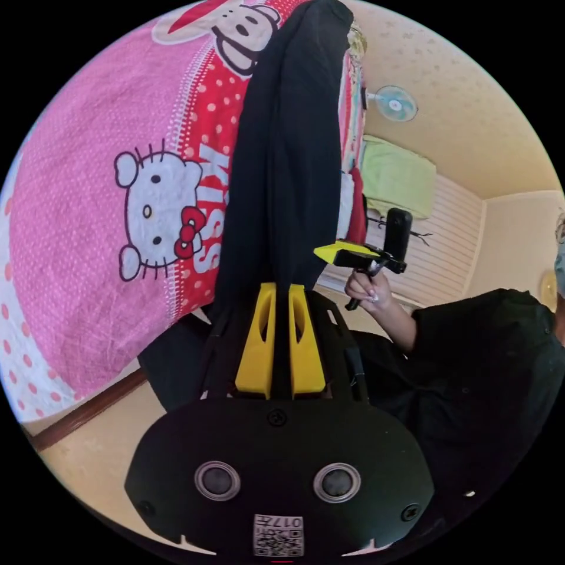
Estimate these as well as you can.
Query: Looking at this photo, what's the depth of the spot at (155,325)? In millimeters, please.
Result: The spot at (155,325) sits about 107 mm away.
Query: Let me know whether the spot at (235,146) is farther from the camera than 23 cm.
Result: No.
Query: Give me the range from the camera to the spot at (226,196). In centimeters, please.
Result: 13 cm, roughly.
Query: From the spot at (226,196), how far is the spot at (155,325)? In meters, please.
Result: Straight line: 0.12 m.
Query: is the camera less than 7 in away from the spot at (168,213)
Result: Yes.
